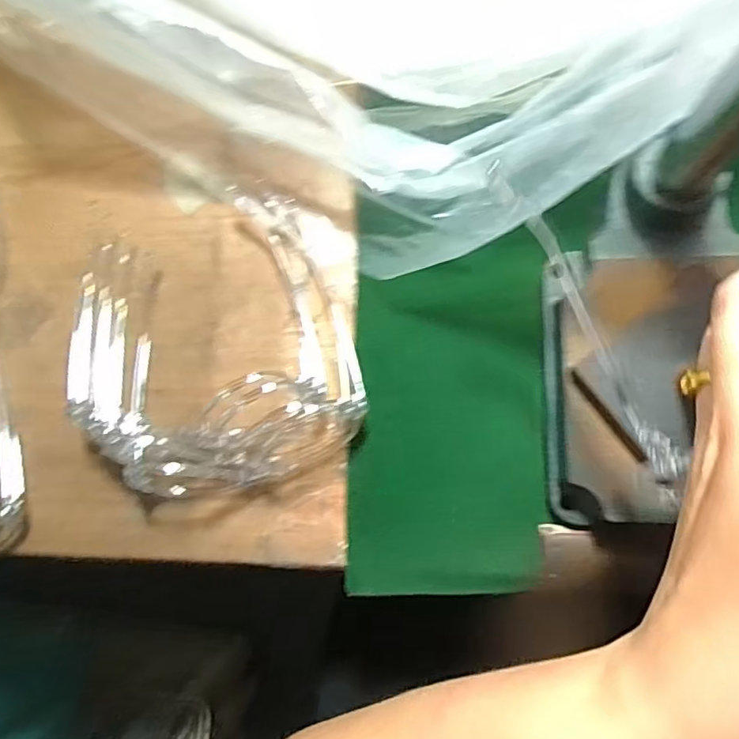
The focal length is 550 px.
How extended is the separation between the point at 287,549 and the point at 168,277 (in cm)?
18.0

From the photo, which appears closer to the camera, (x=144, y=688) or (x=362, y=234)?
(x=362, y=234)

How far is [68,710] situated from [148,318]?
687 mm

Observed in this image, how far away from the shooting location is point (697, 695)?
113 millimetres

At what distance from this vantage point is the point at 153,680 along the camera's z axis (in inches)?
33.18

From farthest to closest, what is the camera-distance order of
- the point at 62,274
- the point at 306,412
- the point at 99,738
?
1. the point at 99,738
2. the point at 62,274
3. the point at 306,412

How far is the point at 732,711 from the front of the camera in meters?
0.107

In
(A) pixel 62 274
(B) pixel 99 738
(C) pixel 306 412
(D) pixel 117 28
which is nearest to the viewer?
(C) pixel 306 412

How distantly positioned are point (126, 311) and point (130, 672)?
28.22 inches

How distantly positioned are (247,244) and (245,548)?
0.183 m

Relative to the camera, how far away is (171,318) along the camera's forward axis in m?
0.336

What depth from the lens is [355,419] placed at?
0.989ft

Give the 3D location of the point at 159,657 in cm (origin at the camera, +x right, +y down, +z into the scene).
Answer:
(-32.8, 44.9, 85.2)

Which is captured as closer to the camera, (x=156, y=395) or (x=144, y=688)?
(x=156, y=395)

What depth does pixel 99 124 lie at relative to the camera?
13.99 inches

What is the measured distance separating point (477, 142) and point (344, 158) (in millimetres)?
71

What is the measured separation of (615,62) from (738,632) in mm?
267

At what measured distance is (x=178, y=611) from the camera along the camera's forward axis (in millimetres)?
874

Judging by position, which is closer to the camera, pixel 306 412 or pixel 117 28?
pixel 306 412

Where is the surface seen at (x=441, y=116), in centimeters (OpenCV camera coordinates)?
(4.1, -14.4, 31.6)

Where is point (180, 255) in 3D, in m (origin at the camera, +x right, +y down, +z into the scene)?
(-0.118, -0.071, 0.343)

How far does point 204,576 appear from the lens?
0.891m

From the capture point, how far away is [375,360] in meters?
0.317
